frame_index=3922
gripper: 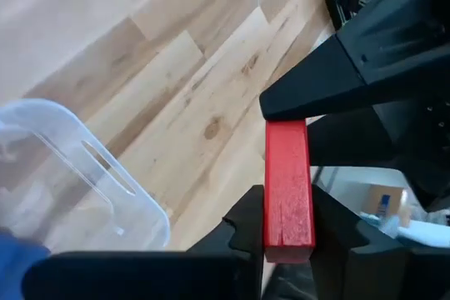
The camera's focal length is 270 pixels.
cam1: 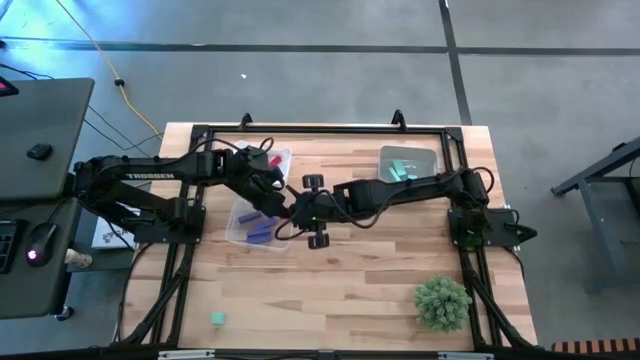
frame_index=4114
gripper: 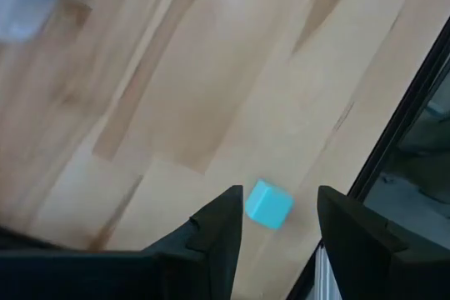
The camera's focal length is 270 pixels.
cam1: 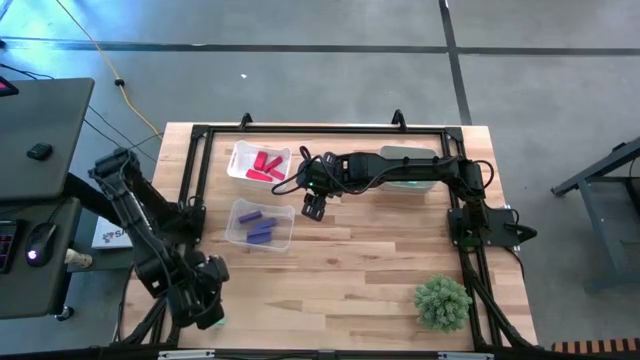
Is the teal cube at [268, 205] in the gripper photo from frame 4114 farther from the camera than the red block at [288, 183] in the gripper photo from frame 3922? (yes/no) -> yes
